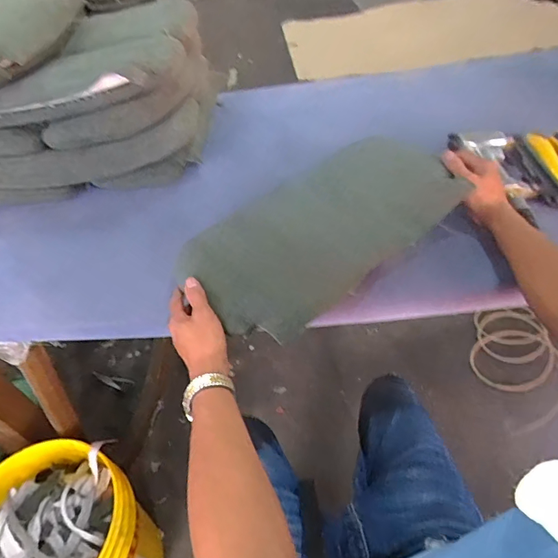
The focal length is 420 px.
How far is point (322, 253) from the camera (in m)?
0.567
